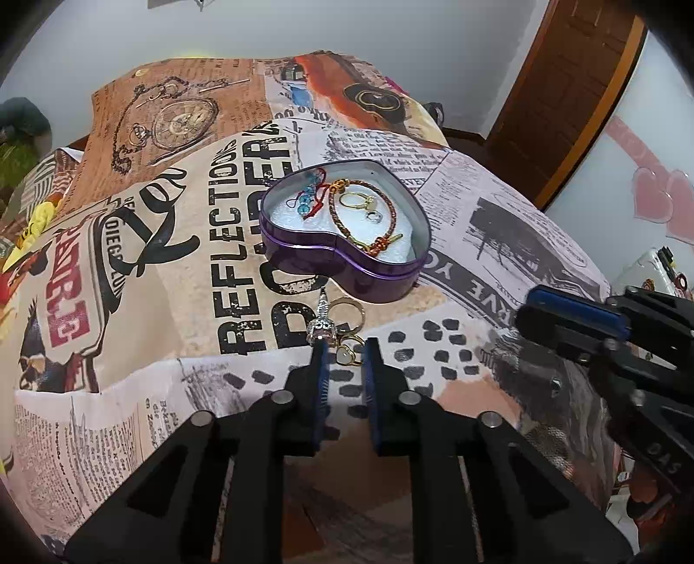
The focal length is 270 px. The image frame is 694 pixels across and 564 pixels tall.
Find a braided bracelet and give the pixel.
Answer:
(385,208)

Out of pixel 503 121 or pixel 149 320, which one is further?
pixel 503 121

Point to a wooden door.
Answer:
(564, 87)

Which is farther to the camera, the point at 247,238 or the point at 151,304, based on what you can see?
the point at 247,238

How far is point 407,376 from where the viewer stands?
0.12m

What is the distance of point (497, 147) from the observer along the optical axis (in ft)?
5.41

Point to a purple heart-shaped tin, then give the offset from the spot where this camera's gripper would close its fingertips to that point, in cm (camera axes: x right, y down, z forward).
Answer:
(303, 256), offset (-2.4, -4.7, 1.2)

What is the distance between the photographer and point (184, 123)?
0.34m

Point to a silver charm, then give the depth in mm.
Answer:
(319,327), 132 mm

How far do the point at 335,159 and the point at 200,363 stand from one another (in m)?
0.20

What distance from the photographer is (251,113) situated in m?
0.34

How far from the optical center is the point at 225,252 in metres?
0.14

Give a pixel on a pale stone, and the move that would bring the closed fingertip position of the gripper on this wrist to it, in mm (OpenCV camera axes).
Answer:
(347, 355), offset (0, 3, -3)

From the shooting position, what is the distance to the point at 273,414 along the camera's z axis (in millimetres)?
69

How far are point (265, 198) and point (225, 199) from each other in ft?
0.17

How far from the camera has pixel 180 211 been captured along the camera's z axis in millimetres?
155

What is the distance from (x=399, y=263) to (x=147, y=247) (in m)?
0.16

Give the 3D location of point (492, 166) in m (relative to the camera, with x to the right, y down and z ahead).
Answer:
(1.099, -0.861, 1.680)

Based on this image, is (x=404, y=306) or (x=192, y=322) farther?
(x=404, y=306)

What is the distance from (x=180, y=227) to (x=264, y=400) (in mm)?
135

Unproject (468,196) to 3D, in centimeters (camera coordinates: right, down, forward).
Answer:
(11.8, -8.2, 23.4)

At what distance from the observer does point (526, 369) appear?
0.12 metres
